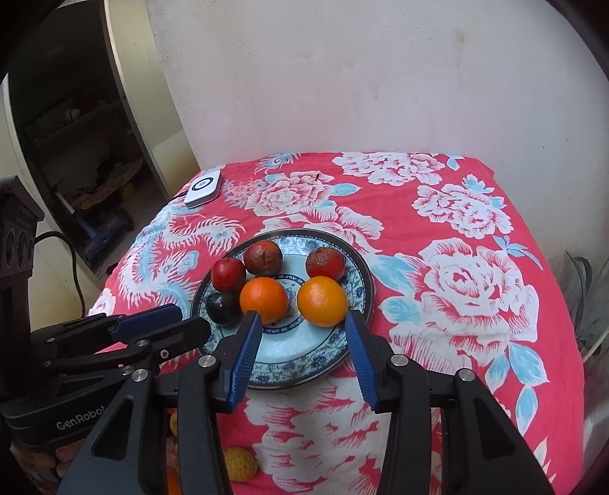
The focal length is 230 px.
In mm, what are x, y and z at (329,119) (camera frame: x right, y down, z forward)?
(39, -223, 336)

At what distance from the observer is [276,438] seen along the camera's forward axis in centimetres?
11.3

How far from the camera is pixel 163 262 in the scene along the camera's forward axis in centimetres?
25.9

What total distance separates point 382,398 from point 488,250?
198 mm

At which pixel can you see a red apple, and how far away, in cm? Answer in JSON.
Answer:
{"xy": [227, 273], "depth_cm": 17.9}

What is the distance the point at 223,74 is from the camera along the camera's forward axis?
0.968 feet

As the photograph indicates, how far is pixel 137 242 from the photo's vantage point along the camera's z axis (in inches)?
12.30

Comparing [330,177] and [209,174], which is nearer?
[330,177]

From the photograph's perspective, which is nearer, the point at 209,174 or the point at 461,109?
the point at 461,109

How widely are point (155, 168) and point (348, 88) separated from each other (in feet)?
4.585

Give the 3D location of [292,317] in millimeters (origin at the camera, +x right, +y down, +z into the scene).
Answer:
(-10, 46, 172)

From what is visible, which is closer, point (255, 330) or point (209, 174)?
point (255, 330)

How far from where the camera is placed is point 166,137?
117.8cm

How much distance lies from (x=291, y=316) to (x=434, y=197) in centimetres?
21.9

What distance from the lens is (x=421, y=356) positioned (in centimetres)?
13.3

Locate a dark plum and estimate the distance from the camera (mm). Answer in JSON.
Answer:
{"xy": [223, 308], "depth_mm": 165}

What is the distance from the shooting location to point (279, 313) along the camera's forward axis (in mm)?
156

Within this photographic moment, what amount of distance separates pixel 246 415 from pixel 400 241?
0.639 ft

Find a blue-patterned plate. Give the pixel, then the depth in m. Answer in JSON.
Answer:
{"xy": [301, 366], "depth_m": 0.141}

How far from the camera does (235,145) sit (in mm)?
401
